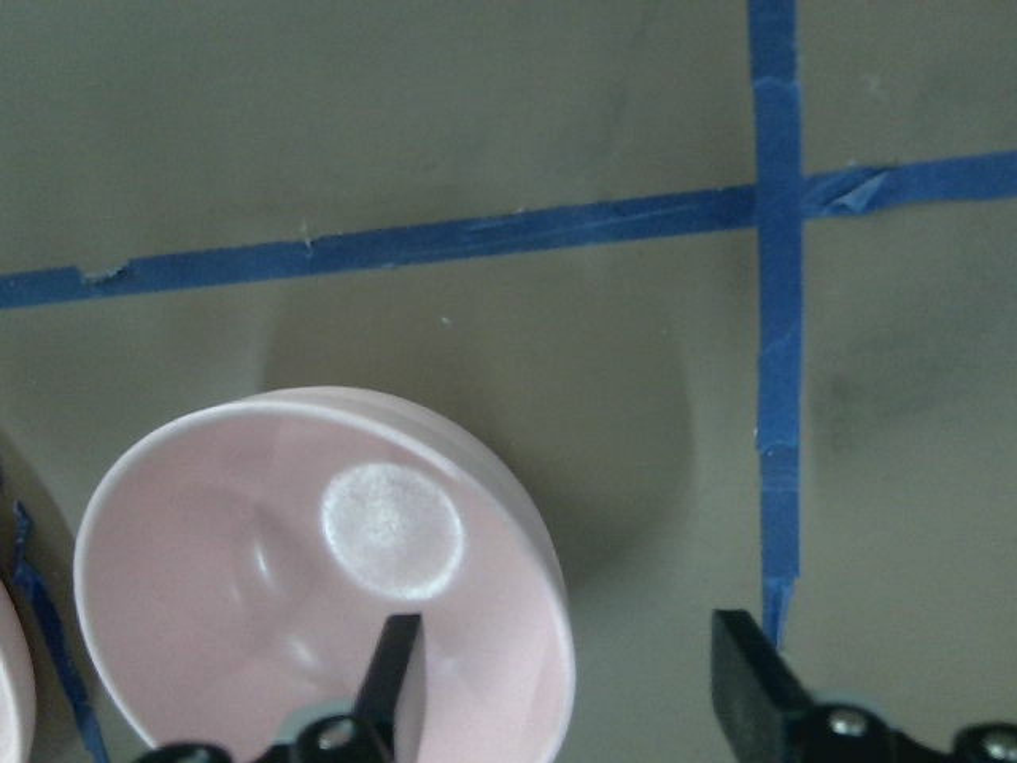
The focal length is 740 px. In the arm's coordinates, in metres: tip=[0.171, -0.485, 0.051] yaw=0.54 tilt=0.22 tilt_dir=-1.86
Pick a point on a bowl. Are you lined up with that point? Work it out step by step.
Bowl: pixel (251, 541)
Going straight down, the gripper lands at: (583, 546)
Error right in the picture ≈ -0.096 m
Error up in the picture ≈ 0.000 m
Picture right, in the arm's axes = (cos(yaw), sin(yaw)) = (cos(0.54), sin(0.54)) = (0.858, 0.514)
Picture up, in the arm's axes = (-sin(yaw), cos(yaw)) = (-0.514, 0.858)
Move = error right × picture right + error up × picture up = -0.096 × (0.858, 0.514) + 0.000 × (-0.514, 0.858) = (-0.082, -0.049) m
Target = tip + move = (0.171, -0.485) + (-0.082, -0.049) = (0.089, -0.534) m
Length of the move = √((-0.082)² + (-0.049)²) = 0.096 m
Lined up (within 0.02 m)? 0.096 ≥ 0.02, so no
